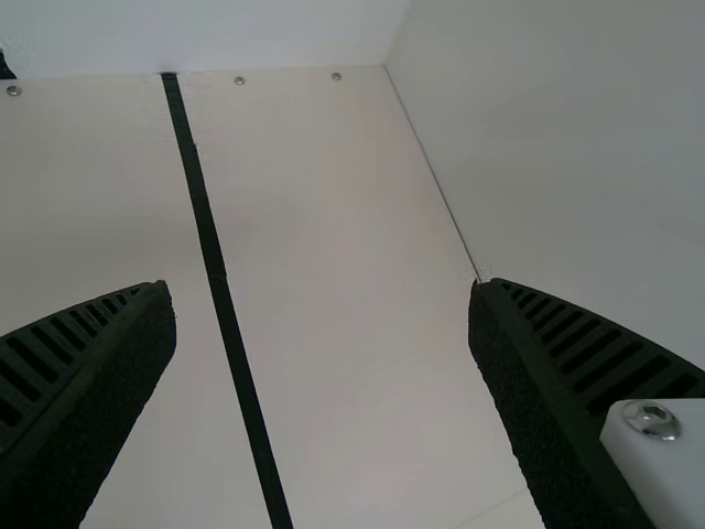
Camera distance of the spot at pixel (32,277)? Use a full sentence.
From where the picture was taken, the spot at pixel (32,277) is about 0.415 meters away.
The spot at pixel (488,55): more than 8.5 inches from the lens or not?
yes
